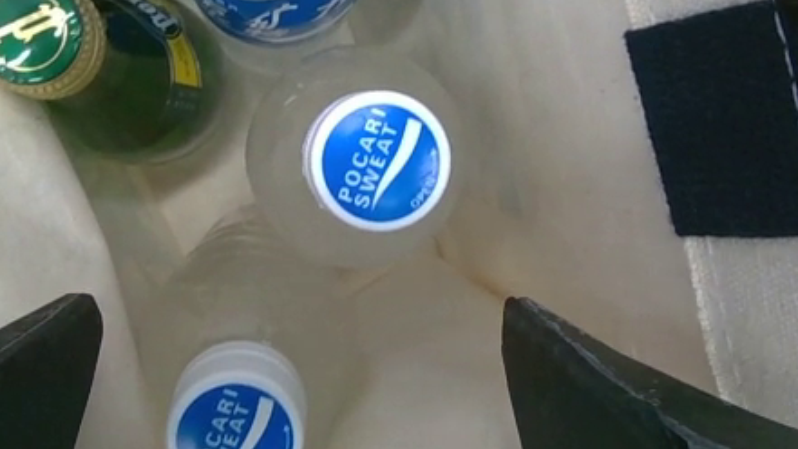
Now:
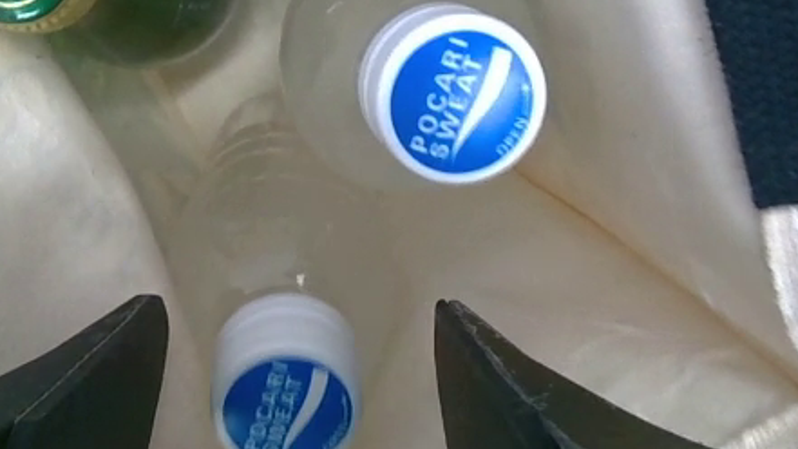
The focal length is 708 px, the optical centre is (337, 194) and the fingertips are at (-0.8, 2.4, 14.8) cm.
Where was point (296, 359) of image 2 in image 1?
[245, 387]
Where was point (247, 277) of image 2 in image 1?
[211, 332]
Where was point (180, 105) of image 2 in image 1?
[163, 210]
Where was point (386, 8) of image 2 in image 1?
[332, 99]
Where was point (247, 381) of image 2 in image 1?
[198, 407]
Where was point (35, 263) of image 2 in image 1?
[26, 276]
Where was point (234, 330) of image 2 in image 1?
[193, 368]
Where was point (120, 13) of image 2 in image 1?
[113, 98]
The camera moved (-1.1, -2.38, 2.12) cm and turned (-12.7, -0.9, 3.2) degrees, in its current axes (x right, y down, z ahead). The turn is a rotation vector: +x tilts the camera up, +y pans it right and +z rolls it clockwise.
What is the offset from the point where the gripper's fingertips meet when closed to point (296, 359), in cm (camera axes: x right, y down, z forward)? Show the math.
In image 1: (245, 387)
Lens distortion: small
Without the rotation = (245, 387) rotated by (12.7, 0.9, -3.2) degrees = (266, 230)
Shift in y = 230 - 359 = -129 px
Pixels from centre = 230 - 194 = 36 px
Depth = (focal length · move down - pixels from centre · move ahead) / shift = (708 · (-2.38) - 36 · 2.12) / (-129) = (-1685.04 - 76.32) / (-129) = -1761.36 / (-129) = 13.7 cm
Right of the camera = (x - centre x) · depth / focal length = (296 - 337) · 13.7 / 708 = -0.8 cm
Down from the camera = (y - centre y) · depth / focal length = (359 - 194) · 13.7 / 708 = 3.2 cm
From the fingertips = (right, down, depth) - fingertips = (-0.8, 3.2, 13.7) - (-0.8, 2.4, 14.8) = (0.0, 0.8, -1.1) cm
Between the fingers? yes
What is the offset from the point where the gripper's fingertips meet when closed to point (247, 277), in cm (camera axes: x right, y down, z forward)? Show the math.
In image 1: (211, 332)
Lens distortion: small
Without the rotation = (211, 332) rotated by (12.7, 0.9, -3.2) degrees = (228, 180)
Shift in y = 180 - 277 = -97 px
Pixels from centre = 180 - 194 = -14 px
Depth = (focal length · move down - pixels from centre · move ahead) / shift = (708 · (-2.38) - (-14) · 2.12) / (-97) = (-1685.04 - (-29.68)) / (-97) = -1655.36 / (-97) = 17.1 cm
Right of the camera = (x - centre x) · depth / focal length = (247 - 337) · 17.1 / 708 = -2.2 cm
Down from the camera = (y - centre y) · depth / focal length = (277 - 194) · 17.1 / 708 = 2.0 cm
From the fingertips = (right, down, depth) - fingertips = (-2.2, 2.0, 17.1) - (-0.8, 2.4, 14.8) = (-1.4, -0.4, 2.3) cm
Between the fingers? no
